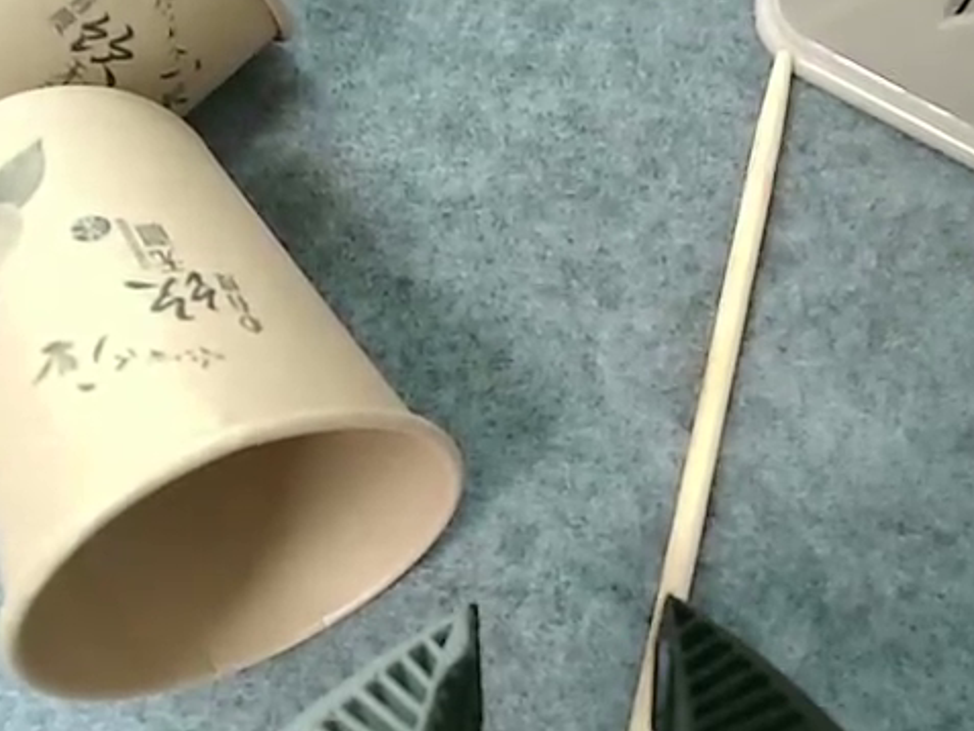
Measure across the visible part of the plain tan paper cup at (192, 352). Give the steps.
Real span: about 9.1 cm
Endpoints: (146, 100), (249, 662)
Span in pixels = sqrt((249 - 146)^2 + (662 - 100)^2) = 571 px
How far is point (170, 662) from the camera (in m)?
0.145
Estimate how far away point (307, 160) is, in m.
0.175
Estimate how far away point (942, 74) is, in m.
0.156
